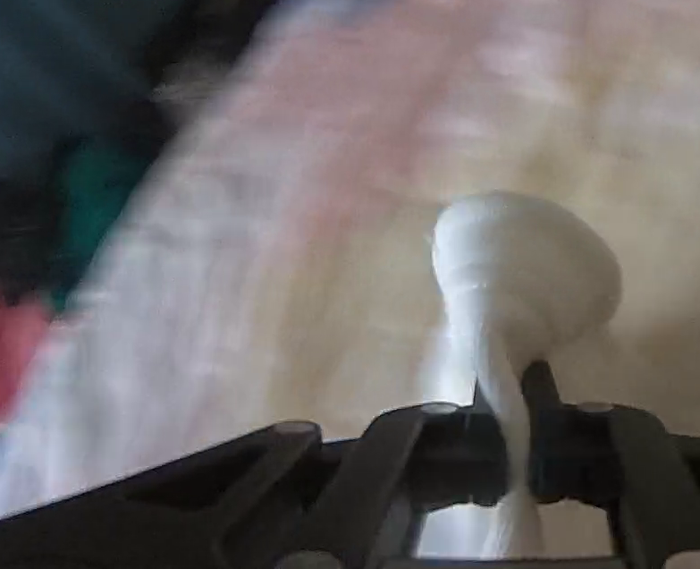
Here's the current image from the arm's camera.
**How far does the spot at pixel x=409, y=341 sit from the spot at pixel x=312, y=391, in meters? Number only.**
0.062

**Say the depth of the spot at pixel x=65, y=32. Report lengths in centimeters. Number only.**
142.7

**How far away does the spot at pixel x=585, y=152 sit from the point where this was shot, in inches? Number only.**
11.3

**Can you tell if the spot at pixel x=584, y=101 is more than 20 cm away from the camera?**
Yes.

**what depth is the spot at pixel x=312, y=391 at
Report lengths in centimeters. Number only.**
33.7

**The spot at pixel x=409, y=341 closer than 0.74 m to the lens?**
Yes.

